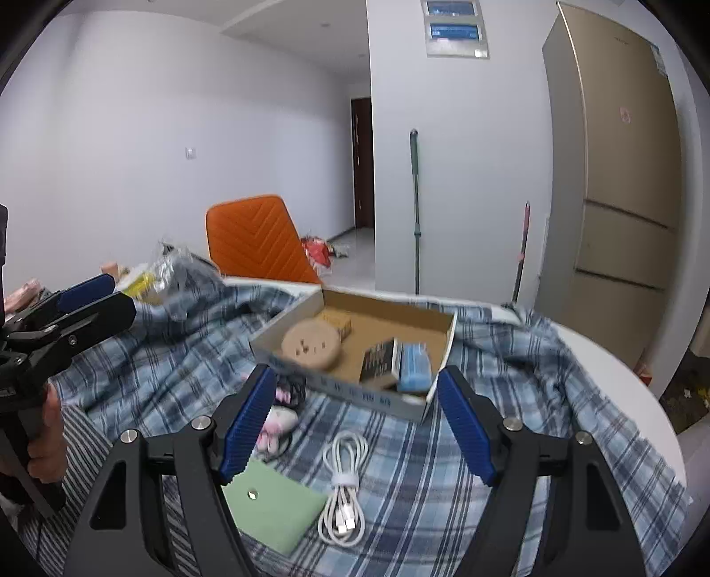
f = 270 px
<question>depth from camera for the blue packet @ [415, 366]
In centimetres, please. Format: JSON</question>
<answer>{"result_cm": 31}</answer>
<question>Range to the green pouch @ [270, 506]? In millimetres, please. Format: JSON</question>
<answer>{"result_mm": 171}</answer>
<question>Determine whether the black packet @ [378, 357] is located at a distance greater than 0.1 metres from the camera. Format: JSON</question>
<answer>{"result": true}</answer>
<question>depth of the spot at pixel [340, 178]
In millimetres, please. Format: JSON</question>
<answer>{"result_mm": 3684}</answer>
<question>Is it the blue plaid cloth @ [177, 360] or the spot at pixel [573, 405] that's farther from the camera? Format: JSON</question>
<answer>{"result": "blue plaid cloth @ [177, 360]"}</answer>
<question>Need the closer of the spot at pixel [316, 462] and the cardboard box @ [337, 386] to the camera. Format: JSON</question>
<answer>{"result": "spot at pixel [316, 462]"}</answer>
